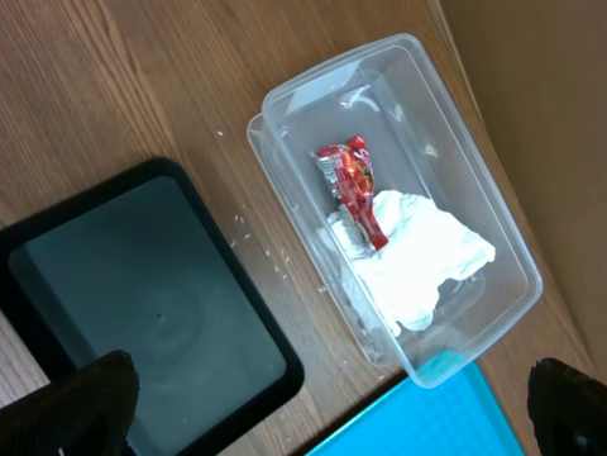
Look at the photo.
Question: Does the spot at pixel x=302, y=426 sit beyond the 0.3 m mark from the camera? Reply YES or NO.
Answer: YES

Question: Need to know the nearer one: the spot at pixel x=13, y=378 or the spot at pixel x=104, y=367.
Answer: the spot at pixel x=104, y=367

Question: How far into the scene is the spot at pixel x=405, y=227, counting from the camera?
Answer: Around 0.459 m.

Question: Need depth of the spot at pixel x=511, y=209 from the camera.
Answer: That's 0.556 m.

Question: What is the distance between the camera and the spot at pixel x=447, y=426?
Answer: The depth is 0.494 m.

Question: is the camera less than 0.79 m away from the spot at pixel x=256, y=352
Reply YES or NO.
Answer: YES

